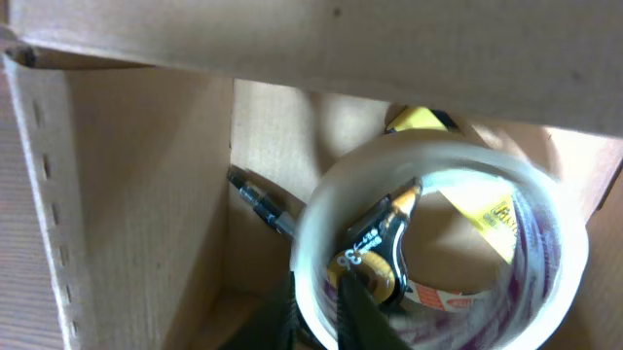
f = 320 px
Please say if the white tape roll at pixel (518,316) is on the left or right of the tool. right
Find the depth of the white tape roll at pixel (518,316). about 0.138 m
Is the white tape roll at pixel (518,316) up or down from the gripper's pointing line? down
